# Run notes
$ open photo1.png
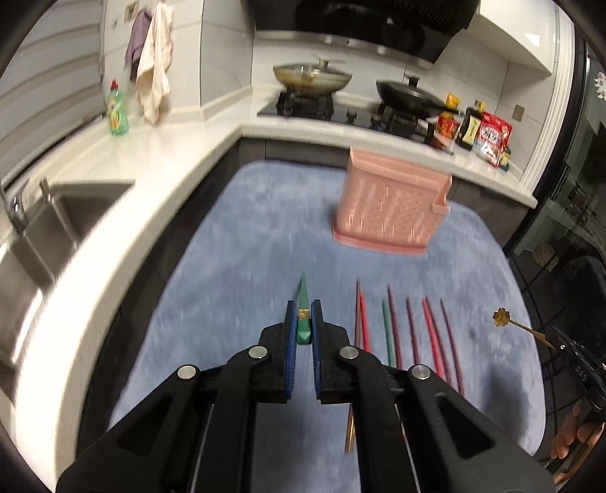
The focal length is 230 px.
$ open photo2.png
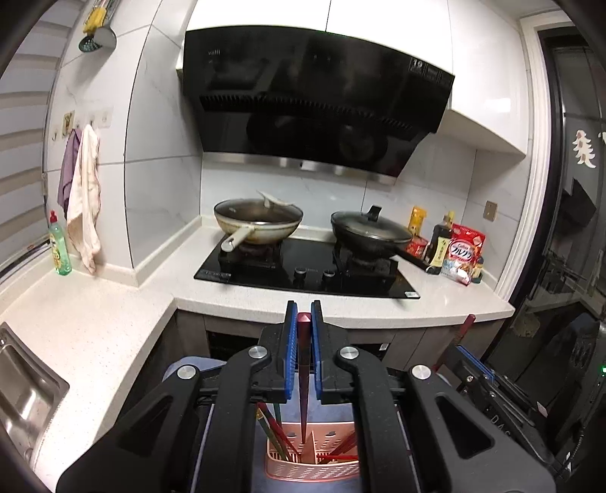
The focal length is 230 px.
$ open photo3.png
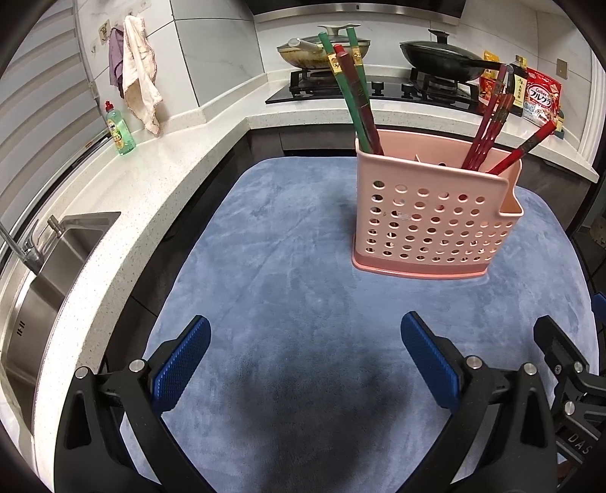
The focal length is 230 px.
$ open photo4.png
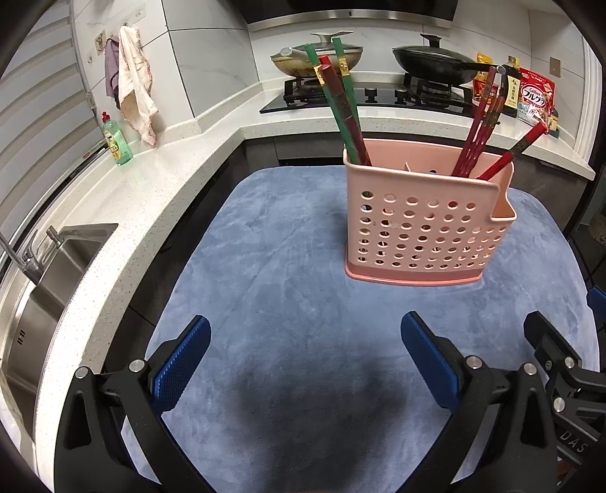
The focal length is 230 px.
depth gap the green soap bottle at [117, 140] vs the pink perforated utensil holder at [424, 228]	38 cm
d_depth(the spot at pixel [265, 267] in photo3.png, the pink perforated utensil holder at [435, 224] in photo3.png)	10 cm
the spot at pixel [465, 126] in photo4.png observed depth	43 cm
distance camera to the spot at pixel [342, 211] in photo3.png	33 cm
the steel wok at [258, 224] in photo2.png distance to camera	70 cm
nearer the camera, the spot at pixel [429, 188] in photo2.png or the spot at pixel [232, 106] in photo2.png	The spot at pixel [232, 106] in photo2.png
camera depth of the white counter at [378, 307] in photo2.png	67 cm
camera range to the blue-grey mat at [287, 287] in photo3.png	26 cm
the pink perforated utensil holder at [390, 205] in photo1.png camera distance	33 cm
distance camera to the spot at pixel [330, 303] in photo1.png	31 cm
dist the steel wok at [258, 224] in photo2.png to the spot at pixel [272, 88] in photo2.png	44 cm
